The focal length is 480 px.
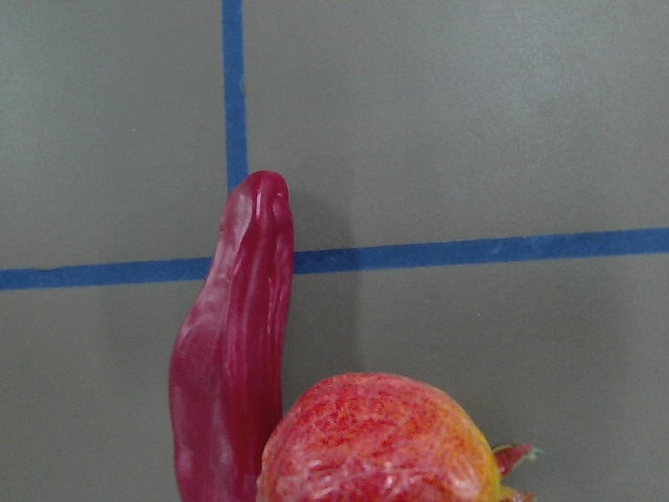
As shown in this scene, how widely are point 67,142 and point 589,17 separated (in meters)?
0.244

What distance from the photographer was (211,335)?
0.180 meters

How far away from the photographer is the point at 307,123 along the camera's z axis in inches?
8.52

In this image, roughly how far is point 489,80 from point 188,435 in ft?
0.619

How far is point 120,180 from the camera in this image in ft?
0.746

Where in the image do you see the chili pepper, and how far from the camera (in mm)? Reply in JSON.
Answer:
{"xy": [233, 345], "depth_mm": 178}

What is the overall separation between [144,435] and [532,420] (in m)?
0.163

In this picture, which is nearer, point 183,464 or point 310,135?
point 183,464

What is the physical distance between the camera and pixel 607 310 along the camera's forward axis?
0.619 ft

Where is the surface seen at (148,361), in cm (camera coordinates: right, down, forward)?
(-8.3, 5.0, 21.5)

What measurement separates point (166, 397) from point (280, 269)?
0.080 m

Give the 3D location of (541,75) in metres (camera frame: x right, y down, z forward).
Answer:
(0.087, -0.073, 0.203)

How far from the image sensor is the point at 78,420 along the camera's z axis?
0.713 feet

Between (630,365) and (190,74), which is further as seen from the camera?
(190,74)

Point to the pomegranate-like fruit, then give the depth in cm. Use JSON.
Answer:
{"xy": [377, 440], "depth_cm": 13.5}

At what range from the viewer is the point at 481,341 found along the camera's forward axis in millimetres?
195

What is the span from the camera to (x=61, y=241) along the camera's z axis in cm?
22.9

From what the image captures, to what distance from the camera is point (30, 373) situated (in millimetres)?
223
